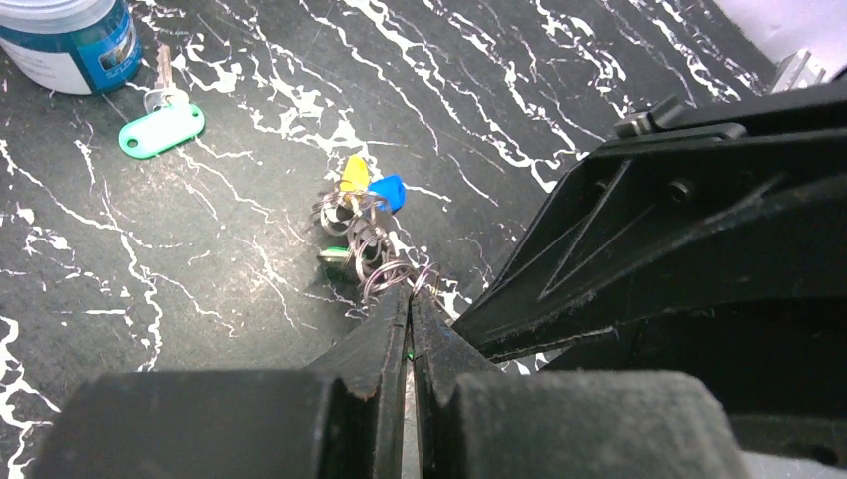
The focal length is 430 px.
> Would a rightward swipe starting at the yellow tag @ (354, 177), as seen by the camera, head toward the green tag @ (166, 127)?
no
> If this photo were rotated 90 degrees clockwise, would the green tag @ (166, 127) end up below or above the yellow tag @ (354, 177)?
above
